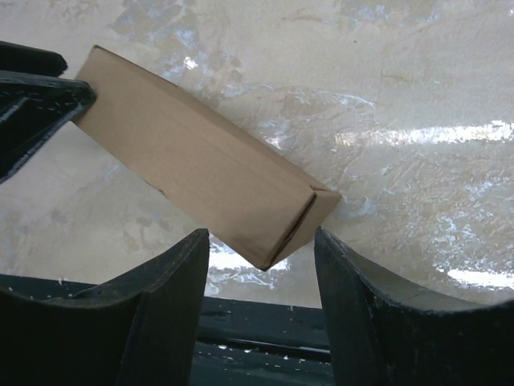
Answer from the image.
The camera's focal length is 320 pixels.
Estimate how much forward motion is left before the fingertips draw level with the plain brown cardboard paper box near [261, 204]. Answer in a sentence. The approach-axis offset between the TCP and the plain brown cardboard paper box near [261, 204] is 2 cm.
